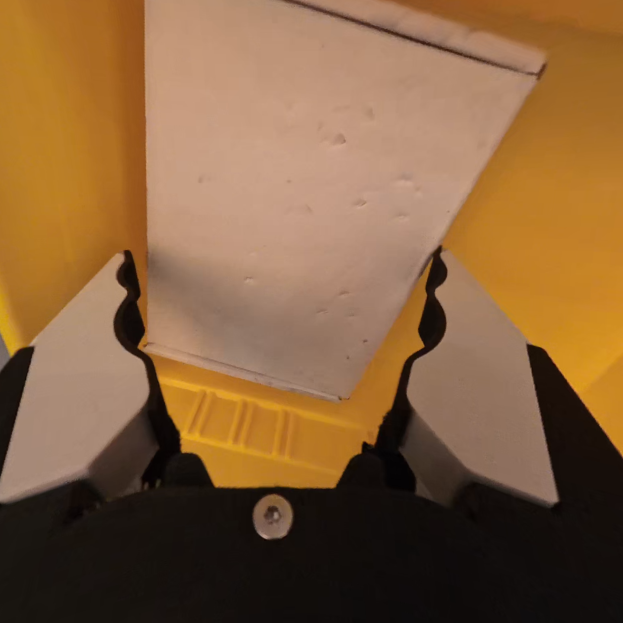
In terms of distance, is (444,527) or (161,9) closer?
(444,527)

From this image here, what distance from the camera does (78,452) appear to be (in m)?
0.062

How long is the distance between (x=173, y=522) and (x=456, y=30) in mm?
116

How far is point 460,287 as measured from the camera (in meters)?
0.107

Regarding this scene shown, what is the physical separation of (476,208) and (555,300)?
7.3 cm

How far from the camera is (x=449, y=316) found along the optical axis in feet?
0.315

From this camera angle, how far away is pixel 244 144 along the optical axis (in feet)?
0.333

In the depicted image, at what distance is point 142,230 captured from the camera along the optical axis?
5.84 inches

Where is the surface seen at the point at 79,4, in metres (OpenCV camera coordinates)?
(-0.063, -0.083, 0.080)

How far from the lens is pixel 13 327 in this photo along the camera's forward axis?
0.321 ft

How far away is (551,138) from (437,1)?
75 mm

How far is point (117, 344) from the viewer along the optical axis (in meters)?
0.082

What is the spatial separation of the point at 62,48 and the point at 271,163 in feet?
0.207

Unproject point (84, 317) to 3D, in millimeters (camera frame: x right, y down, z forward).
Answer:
(-61, 1, 89)

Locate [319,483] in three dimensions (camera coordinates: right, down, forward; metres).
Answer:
(0.002, 0.081, 0.180)

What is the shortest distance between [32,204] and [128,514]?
0.281ft

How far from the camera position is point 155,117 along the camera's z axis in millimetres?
97

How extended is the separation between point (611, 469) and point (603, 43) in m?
0.145

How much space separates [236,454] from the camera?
0.585 feet
